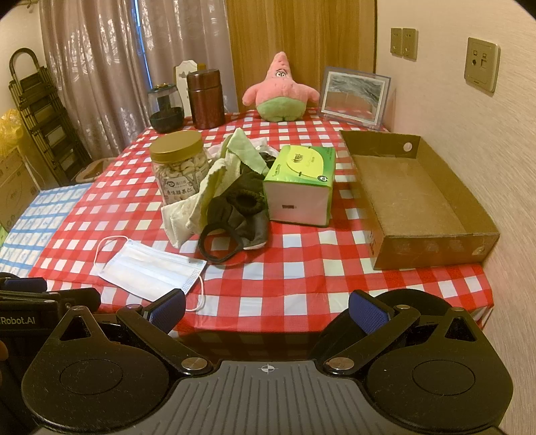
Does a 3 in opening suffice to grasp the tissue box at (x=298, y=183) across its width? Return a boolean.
false
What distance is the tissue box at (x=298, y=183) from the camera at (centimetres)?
Maybe 33.7 cm.
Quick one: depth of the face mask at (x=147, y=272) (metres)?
0.338 m from the camera.
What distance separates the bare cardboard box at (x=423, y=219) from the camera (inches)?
It's about 14.8 in away.
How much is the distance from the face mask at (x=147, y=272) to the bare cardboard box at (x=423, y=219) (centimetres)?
Approximately 45.6 cm.
